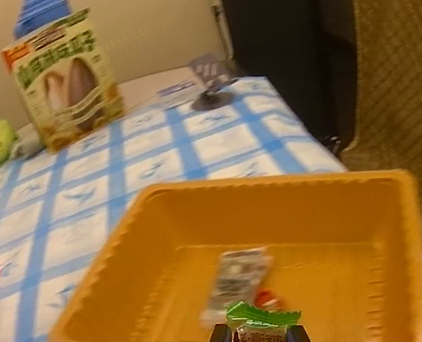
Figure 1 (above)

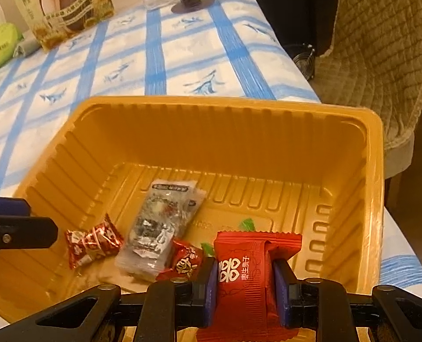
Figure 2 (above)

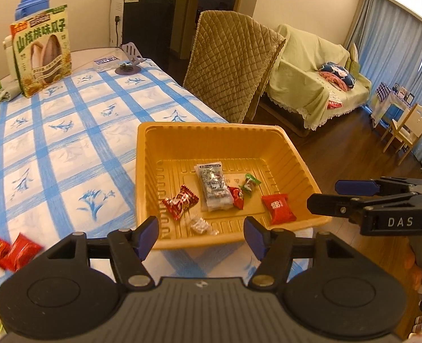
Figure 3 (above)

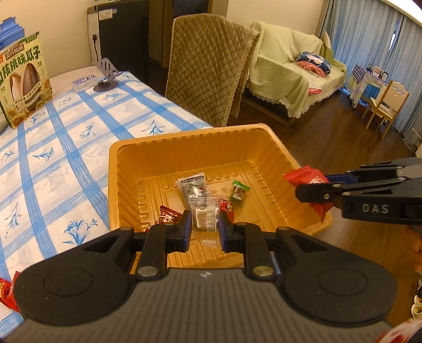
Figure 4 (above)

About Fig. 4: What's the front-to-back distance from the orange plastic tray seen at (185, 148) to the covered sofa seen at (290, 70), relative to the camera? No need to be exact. It's 1163mm farther away.
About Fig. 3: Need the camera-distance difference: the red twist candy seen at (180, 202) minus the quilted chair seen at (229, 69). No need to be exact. Estimated -563mm.
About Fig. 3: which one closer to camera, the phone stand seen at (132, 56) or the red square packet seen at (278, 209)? The red square packet is closest.
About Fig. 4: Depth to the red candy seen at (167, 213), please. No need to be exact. 265mm from the camera.
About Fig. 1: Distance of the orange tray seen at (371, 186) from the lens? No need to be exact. About 358mm.
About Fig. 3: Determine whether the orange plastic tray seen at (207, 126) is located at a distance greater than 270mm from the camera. Yes.
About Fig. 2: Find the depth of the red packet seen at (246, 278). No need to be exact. Looks like 124mm.
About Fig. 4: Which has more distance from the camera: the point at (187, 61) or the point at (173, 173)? The point at (187, 61).
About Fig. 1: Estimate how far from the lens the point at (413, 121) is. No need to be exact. 896mm, roughly.
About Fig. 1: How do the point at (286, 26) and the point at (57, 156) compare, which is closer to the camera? The point at (57, 156) is the nearer one.
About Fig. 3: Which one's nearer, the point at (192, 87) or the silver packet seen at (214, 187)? The silver packet seen at (214, 187).
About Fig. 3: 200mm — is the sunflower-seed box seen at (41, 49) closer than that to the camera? No.
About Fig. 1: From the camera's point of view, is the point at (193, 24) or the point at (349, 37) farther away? Farther: the point at (349, 37)
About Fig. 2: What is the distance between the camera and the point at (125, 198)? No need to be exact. 302mm from the camera.
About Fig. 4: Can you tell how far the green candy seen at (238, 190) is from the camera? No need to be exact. Roughly 307mm from the viewpoint.
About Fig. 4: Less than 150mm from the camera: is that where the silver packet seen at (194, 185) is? No.
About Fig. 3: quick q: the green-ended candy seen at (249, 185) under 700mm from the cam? Yes.
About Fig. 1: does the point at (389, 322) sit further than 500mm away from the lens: No.
